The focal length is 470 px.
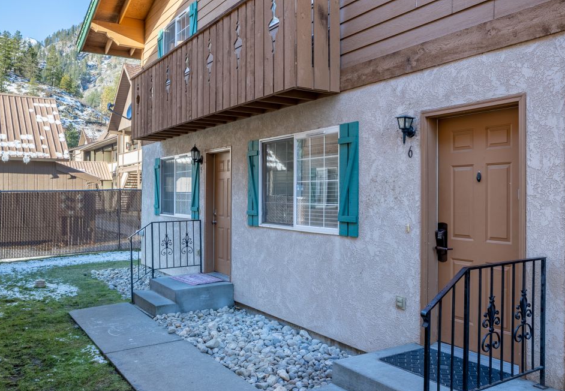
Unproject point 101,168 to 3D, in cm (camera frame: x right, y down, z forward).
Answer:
(-1067, -161, 2722)

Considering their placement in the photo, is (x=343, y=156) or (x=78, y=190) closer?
(x=343, y=156)

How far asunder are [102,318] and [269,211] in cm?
267

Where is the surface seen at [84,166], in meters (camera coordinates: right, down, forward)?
(-11.21, -1.65, 26.13)

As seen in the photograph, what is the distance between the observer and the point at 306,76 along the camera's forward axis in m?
4.60

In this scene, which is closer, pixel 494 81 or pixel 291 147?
pixel 494 81

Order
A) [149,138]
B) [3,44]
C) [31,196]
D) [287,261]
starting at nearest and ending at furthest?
[287,261] → [149,138] → [31,196] → [3,44]

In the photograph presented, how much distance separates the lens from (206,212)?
7.69 m

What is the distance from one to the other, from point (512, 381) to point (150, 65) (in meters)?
6.78

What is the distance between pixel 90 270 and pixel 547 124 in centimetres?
955

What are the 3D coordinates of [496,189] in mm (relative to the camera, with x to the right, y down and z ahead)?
(1636, -51, 3708)

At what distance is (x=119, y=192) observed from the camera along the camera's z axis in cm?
1361

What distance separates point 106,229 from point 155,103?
7257 millimetres

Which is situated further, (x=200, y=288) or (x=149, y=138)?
(x=149, y=138)

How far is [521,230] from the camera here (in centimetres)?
339

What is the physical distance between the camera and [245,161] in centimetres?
661

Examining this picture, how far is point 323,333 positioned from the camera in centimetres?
513

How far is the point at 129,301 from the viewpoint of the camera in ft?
24.0

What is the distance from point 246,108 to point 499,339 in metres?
3.86

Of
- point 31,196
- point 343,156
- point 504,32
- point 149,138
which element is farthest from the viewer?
point 31,196

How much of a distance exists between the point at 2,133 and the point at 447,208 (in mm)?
15448

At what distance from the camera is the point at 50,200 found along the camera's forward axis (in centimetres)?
1284

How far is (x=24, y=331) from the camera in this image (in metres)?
5.77
